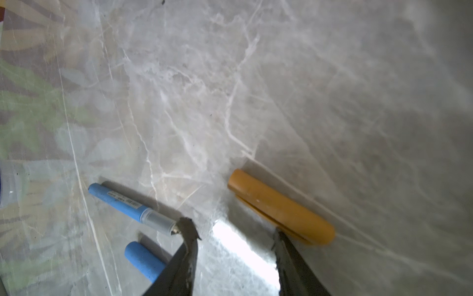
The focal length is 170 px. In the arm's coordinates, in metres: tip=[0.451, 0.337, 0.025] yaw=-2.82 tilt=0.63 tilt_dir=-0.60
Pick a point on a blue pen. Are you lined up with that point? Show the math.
Blue pen: at (128, 202)
Going straight down, the gripper lands at: (243, 231)
Gap right in the image ~ -0.102 m
Gap up in the image ~ 0.008 m
Image right, in the arm's axes = (cos(yaw), sin(yaw)) = (cos(-2.82), sin(-2.82)) = (-0.949, -0.316)
Image up, in the arm's axes = (-sin(yaw), cos(yaw)) = (0.316, -0.949)
Move = gap right * image right + gap up * image up = -0.102 * (-0.949, -0.316) + 0.008 * (0.316, -0.949) = (0.099, 0.025) m
Target = tip + move = (0.451, 0.337) + (0.099, 0.025) = (0.550, 0.362) m
Distance to move = sqrt(0.099**2 + 0.025**2) = 0.102 m
Lined up (within 0.02 m)? 0.102 >= 0.02, so no
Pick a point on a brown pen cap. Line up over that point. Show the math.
Brown pen cap: at (279, 207)
Going straight down, the gripper lands at: (243, 231)
Gap right in the image ~ 0.025 m
Gap up in the image ~ 0.020 m
Image right, in the arm's axes = (cos(yaw), sin(yaw)) = (cos(-2.82), sin(-2.82)) = (-0.949, -0.316)
Image up, in the arm's axes = (-sin(yaw), cos(yaw)) = (0.316, -0.949)
Move = gap right * image right + gap up * image up = 0.025 * (-0.949, -0.316) + 0.020 * (0.316, -0.949) = (-0.017, -0.027) m
Target = tip + move = (0.451, 0.337) + (-0.017, -0.027) = (0.434, 0.310) m
Distance to move = sqrt((-0.017)**2 + (-0.027)**2) = 0.032 m
Lined up to begin with (within 0.02 m)? 0.032 >= 0.02, so no
